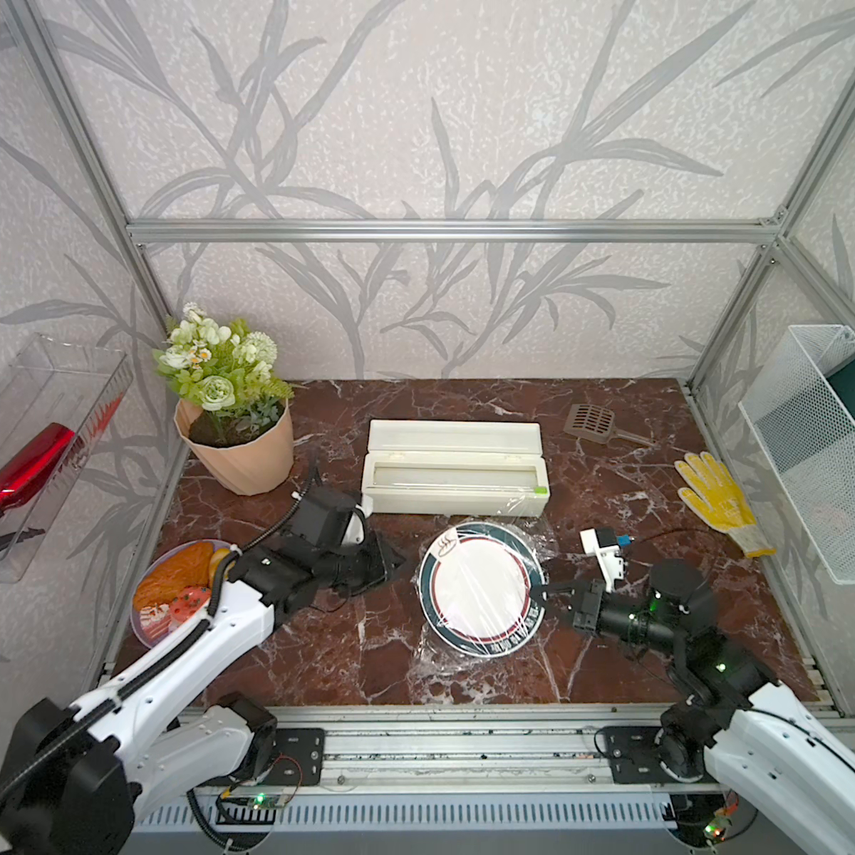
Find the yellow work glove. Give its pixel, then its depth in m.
(717, 500), 1.024 m
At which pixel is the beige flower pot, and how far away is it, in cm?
(261, 464), 93.2 cm
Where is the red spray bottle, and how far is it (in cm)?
(43, 457), 65.4 cm
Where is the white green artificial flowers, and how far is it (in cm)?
(221, 372), 85.6 cm
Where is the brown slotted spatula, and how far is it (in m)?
(596, 424), 1.122 m
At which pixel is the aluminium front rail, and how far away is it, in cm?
(424, 748), 76.3 cm
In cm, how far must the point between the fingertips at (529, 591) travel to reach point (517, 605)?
2.5
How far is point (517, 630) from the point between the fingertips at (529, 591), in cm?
5.6
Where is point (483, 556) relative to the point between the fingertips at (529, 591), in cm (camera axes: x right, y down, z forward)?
-6.2, -4.6, 1.7
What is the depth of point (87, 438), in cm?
71.5
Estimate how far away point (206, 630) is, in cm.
49.9
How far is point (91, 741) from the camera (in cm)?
41.4
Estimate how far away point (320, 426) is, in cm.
115.6
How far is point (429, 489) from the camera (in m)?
0.96
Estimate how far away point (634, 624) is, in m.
0.65
